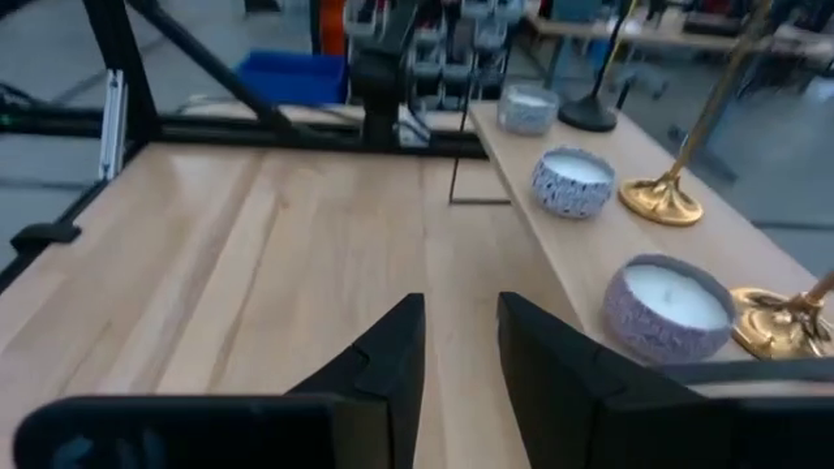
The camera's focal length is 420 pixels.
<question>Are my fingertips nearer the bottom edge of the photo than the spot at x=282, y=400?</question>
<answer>No.</answer>
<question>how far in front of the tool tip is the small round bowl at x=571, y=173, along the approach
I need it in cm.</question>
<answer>22.3 centimeters ahead.</answer>
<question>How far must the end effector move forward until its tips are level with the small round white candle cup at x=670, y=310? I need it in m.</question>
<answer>Looks like 0.091 meters.</answer>
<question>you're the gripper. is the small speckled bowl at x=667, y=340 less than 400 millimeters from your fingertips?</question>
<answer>yes</answer>
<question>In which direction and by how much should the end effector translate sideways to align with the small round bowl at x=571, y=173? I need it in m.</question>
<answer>Just about 0.106 meters right.</answer>
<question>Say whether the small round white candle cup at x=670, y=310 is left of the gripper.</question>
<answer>no</answer>
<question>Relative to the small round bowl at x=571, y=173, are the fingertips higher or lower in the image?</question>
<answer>In the image, the fingertips appear lower than the small round bowl at x=571, y=173.</answer>
